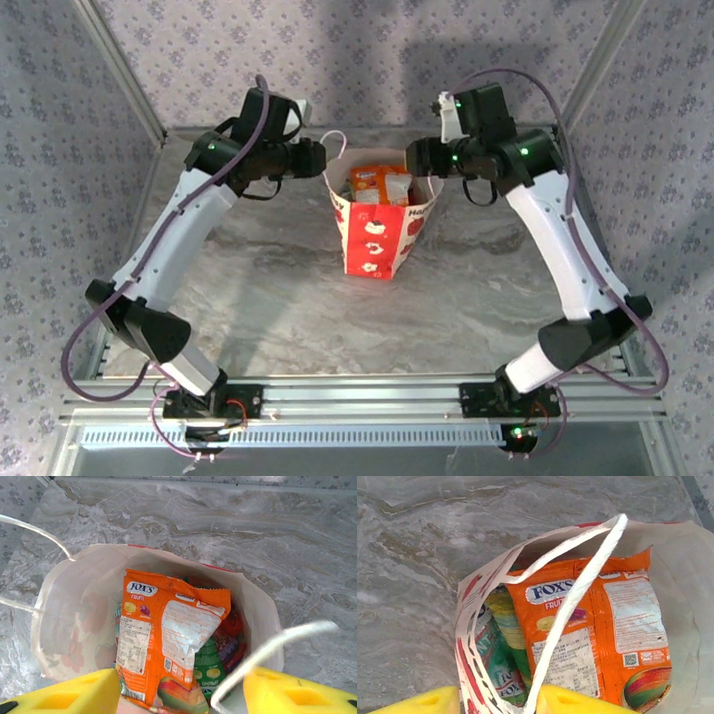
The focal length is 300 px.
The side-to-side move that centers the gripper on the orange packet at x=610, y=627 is 9cm to the right.
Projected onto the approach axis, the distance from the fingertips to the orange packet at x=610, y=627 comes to 13cm.
